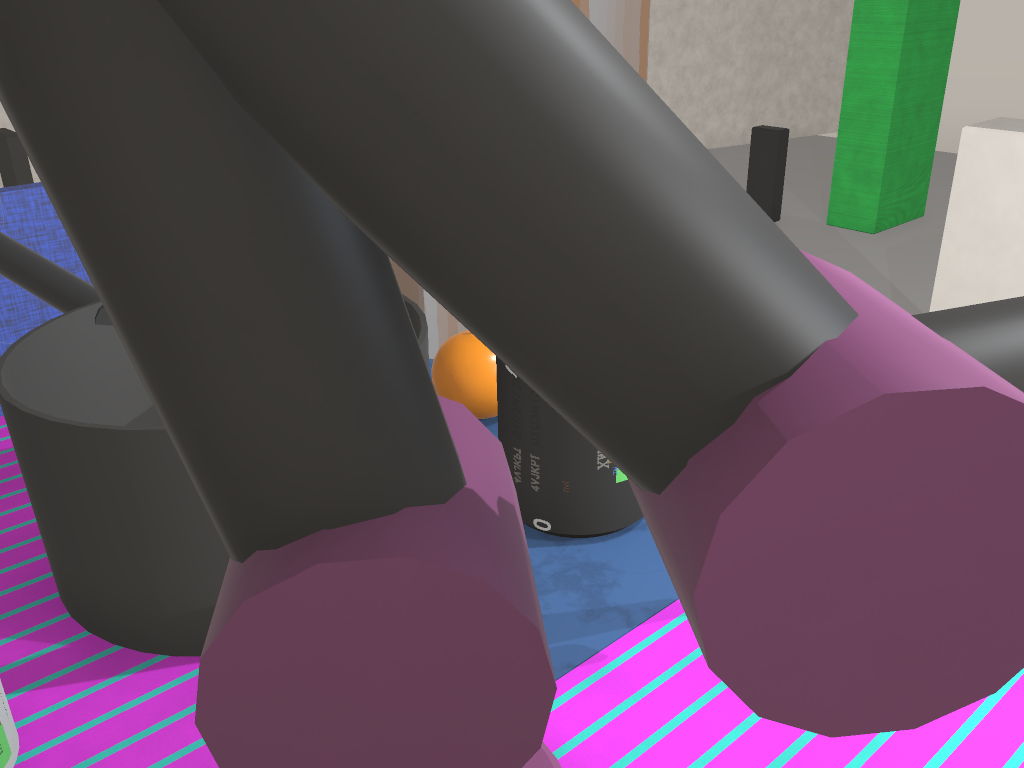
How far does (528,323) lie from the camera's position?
18.2cm

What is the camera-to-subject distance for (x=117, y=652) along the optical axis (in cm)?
41.6

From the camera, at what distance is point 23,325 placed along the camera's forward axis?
817mm

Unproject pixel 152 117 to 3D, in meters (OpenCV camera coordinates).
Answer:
(-0.066, -0.049, 0.170)

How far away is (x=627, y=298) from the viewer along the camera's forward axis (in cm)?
17.6

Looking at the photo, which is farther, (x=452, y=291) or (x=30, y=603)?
(x=30, y=603)

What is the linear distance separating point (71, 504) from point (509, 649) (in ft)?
0.83

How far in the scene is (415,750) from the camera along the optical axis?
223 millimetres

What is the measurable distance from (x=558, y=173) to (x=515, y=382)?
0.30m

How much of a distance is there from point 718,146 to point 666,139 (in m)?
4.90

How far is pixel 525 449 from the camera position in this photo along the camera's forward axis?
18.65 inches

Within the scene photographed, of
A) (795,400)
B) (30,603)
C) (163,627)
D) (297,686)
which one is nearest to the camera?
(795,400)

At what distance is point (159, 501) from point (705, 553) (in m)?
0.27

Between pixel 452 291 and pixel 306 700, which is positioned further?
pixel 306 700

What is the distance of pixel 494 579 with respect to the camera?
210 millimetres

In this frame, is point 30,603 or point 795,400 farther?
point 30,603

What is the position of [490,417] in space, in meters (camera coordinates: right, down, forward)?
(-0.014, 0.022, 0.609)

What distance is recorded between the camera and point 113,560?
15.49 inches

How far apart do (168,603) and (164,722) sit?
49mm

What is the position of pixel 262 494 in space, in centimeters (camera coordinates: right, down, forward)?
(-5.6, 2.5, 20.6)

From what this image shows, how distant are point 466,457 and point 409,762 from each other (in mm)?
79

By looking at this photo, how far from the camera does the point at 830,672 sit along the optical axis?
0.19 metres

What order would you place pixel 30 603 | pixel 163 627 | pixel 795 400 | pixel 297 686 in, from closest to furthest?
1. pixel 795 400
2. pixel 297 686
3. pixel 163 627
4. pixel 30 603
